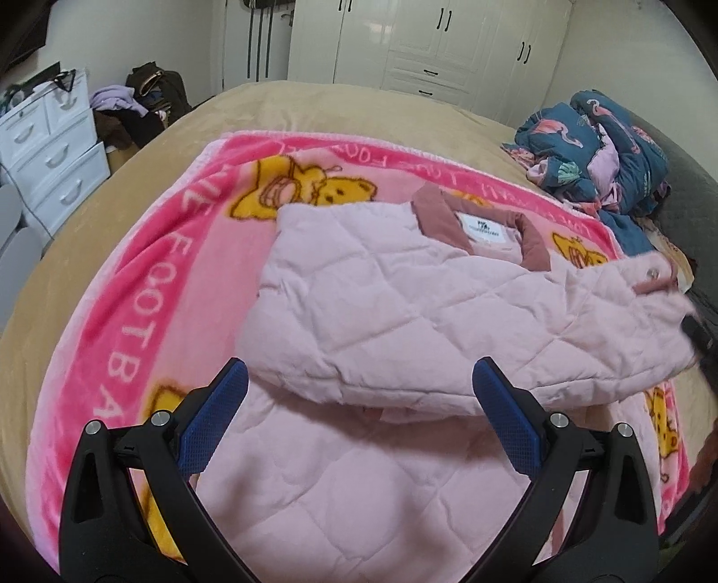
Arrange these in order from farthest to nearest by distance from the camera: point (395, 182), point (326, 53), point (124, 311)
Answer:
point (326, 53)
point (395, 182)
point (124, 311)

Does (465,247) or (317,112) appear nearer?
(465,247)

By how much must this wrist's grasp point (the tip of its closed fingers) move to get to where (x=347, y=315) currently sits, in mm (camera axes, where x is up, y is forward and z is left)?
(13, 71, 8)

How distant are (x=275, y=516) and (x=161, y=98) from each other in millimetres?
2017

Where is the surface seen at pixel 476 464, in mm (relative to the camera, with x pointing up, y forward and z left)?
(-145, 174, -95)

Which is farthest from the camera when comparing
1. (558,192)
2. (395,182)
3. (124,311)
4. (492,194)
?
(558,192)

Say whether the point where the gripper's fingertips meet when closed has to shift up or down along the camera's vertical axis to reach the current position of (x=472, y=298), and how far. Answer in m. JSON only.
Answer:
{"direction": "up", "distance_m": 0.024}

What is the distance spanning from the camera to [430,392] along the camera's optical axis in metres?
0.165

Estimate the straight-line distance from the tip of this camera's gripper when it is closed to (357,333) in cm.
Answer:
6.2

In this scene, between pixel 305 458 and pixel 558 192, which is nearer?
pixel 305 458

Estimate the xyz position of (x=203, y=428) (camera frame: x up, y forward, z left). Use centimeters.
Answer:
(-4.5, 6.8, 4.8)

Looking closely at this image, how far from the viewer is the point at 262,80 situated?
221.8 cm

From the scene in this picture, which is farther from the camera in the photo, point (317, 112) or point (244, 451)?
point (317, 112)

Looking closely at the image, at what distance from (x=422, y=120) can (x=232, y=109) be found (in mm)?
687

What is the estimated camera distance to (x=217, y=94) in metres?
2.243

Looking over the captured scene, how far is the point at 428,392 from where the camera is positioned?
165 mm

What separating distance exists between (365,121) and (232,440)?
862mm

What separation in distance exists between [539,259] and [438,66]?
2.329 meters

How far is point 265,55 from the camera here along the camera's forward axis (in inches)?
78.70

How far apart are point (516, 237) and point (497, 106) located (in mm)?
2483

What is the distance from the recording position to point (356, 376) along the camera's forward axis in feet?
0.576

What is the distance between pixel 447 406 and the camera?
0.162m

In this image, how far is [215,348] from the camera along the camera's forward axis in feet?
0.747

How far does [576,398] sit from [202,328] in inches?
13.31

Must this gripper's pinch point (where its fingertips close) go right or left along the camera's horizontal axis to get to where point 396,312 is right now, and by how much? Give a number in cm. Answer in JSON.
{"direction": "right", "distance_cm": 2.8}

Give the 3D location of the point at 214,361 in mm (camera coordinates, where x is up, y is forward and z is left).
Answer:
(-69, 220, 131)

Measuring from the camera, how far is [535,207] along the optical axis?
546mm
